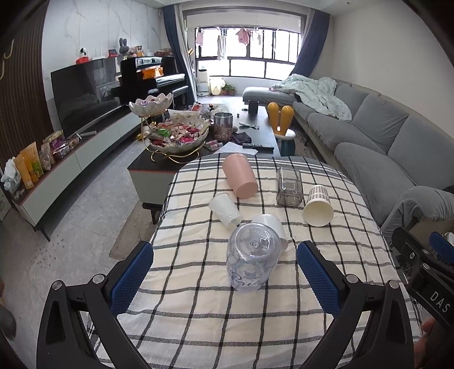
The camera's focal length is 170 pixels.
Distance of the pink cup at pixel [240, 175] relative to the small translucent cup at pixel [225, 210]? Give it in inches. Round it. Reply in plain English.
Going straight from the small translucent cup at pixel [225, 210] to the pink cup at pixel [240, 175] covers 4 in.
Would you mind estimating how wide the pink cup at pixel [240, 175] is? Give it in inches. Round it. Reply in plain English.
The physical width of the pink cup at pixel [240, 175] comes out to 3 in.
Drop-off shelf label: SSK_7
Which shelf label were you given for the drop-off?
The drop-off shelf label is SSK_7.
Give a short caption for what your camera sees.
Cups on a table in a living room
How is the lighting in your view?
Bright, with daylight from a window
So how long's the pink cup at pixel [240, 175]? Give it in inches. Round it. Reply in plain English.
Tip to tip, the pink cup at pixel [240, 175] measures about 5 in.
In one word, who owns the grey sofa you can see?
I can't tell who owns it from a photo.
